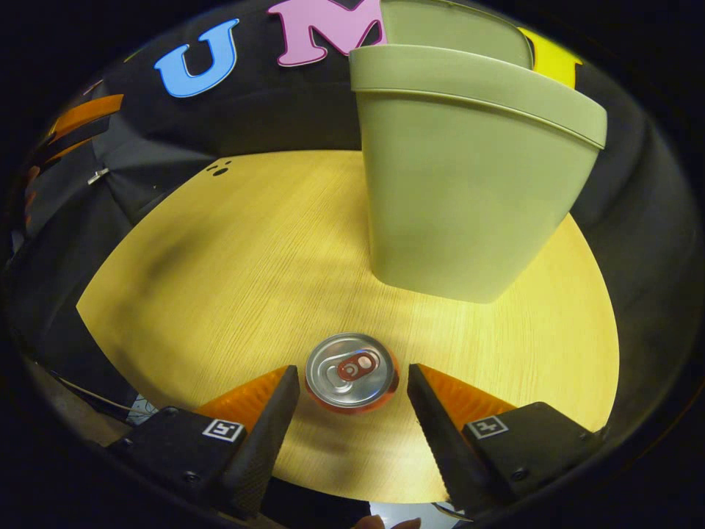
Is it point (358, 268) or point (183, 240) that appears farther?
point (183, 240)

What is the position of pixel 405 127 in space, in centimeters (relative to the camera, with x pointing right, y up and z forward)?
(3.3, 10.0, 12.4)

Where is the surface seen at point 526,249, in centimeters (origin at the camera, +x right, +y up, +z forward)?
(15.0, 1.6, 16.2)

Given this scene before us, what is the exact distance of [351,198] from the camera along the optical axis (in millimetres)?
410

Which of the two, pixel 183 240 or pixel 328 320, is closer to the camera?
pixel 328 320

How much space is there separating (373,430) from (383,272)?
19.1 centimetres

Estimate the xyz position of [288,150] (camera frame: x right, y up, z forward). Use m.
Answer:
(-0.195, 0.403, 0.632)

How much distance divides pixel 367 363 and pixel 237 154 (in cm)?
84.2

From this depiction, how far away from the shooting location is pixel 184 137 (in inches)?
21.58

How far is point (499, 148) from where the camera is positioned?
4.32 inches

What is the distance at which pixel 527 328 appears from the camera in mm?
215

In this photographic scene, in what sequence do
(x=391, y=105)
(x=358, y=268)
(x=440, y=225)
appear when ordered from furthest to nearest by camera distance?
1. (x=358, y=268)
2. (x=440, y=225)
3. (x=391, y=105)

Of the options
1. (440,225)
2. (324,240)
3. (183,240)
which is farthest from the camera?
(183,240)

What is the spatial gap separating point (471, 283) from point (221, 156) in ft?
2.946

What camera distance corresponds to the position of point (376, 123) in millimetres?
130

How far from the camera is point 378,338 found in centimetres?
23.2

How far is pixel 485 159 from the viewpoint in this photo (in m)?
0.120

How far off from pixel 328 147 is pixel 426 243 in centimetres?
55.0

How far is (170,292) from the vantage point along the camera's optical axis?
0.961 feet

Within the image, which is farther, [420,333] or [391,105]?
[420,333]

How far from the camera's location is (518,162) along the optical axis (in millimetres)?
110

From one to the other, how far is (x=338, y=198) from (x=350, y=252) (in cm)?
15.2

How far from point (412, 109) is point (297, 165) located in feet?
1.644
